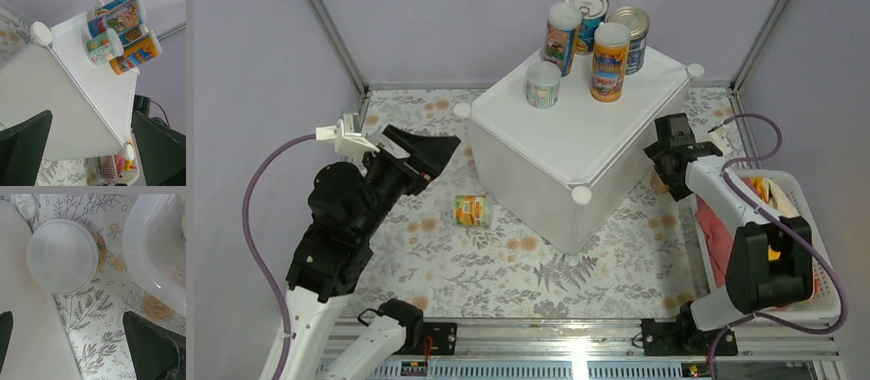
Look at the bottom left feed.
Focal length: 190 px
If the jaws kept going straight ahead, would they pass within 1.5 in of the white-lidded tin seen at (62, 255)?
yep
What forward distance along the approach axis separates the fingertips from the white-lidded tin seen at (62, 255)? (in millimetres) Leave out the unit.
51
